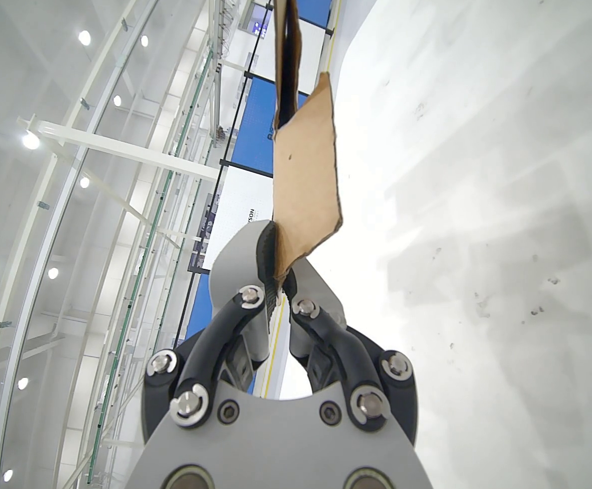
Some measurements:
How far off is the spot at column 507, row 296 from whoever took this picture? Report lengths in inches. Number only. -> 6.5
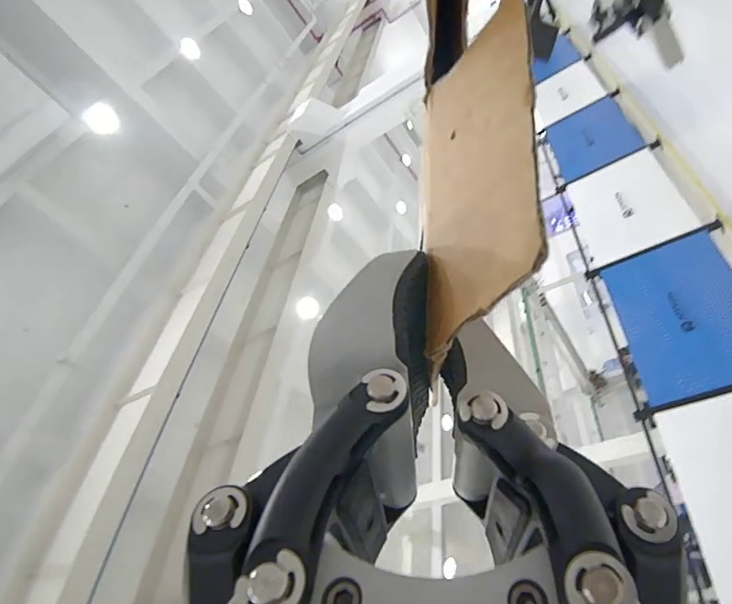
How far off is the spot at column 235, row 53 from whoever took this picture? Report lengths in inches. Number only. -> 281.5
